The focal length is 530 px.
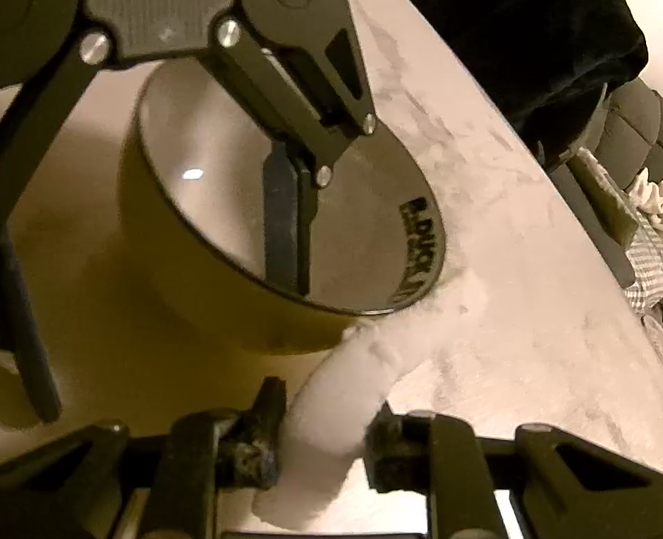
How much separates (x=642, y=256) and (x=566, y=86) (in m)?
1.211

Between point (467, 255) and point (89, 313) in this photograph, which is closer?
point (89, 313)

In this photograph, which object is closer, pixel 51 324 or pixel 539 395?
pixel 51 324

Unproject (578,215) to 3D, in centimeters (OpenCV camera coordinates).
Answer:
(59.4, -12.8, 116.9)

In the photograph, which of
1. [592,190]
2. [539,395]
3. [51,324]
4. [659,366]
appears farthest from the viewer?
[592,190]

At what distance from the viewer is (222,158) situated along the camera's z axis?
7.74 inches

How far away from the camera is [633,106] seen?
1.902 meters

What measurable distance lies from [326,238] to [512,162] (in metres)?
0.344

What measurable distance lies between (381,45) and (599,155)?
1.814 meters

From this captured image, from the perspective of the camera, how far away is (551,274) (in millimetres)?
388

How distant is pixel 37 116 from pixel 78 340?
96mm

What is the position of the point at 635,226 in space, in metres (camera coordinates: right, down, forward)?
(0.769, -0.106, 1.179)

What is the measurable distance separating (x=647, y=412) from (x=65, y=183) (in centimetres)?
43.2

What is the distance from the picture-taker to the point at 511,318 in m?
0.321

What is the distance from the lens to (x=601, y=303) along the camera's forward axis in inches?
16.50

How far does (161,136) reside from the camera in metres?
0.182

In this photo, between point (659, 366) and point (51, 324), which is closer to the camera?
point (51, 324)

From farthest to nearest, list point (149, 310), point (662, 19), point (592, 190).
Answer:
point (662, 19)
point (592, 190)
point (149, 310)

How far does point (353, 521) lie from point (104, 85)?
0.752 feet

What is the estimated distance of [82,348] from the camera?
0.163 metres

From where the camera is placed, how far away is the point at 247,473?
97mm

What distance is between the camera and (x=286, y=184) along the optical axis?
6.43 inches

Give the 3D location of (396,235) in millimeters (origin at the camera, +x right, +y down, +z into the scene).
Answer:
(23, -12, 186)
